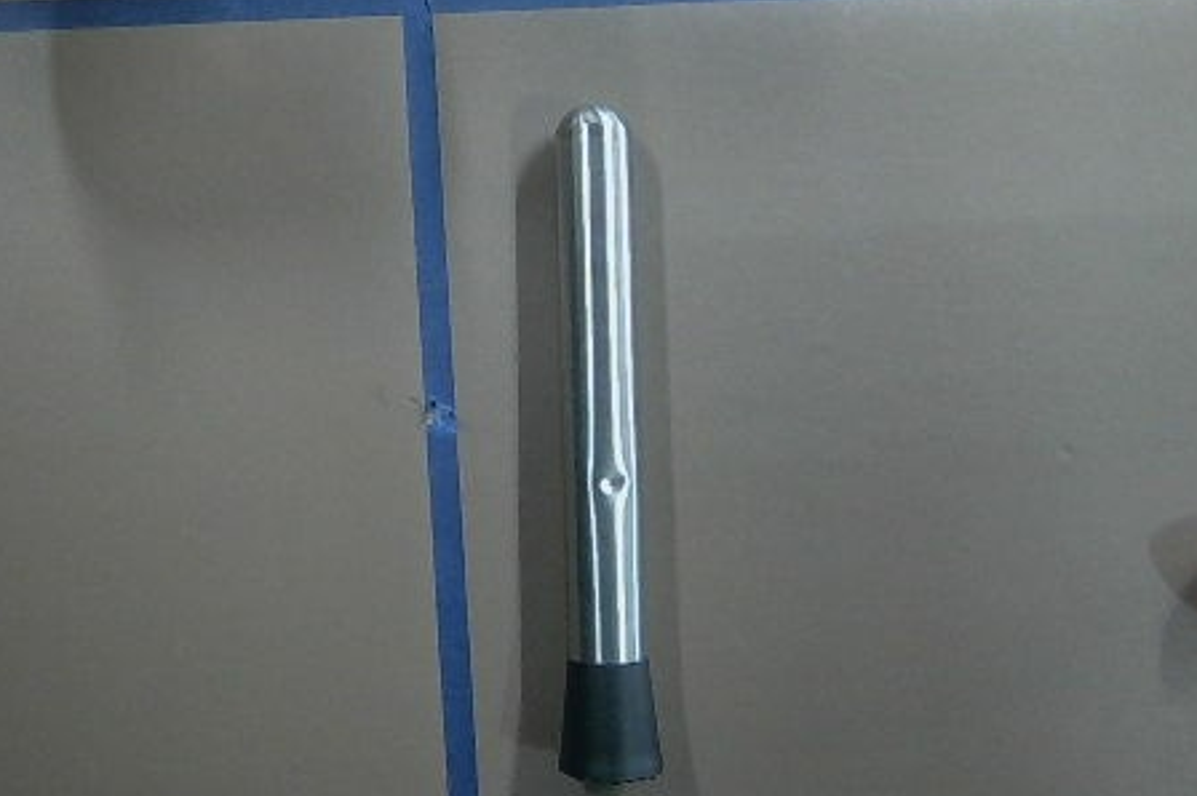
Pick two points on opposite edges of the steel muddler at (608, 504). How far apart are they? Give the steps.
Physical span ≈ 20.7 cm
Opposite edges: (607, 110), (610, 789)
Span in the image = sqrt((610 - 607)^2 + (789 - 110)^2) = 679 px
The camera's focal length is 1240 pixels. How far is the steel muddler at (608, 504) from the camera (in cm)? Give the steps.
Depth = focal length * physical span / span in the image = 1240 * 20.7 / 679 = 37.8 cm
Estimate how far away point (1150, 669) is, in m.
0.410
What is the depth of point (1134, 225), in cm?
41.2
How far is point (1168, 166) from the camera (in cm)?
41.3
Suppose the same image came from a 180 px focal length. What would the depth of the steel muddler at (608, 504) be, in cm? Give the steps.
Depth = focal length * physical span / span in the image = 180 * 20.7 / 679 = 5.5 cm
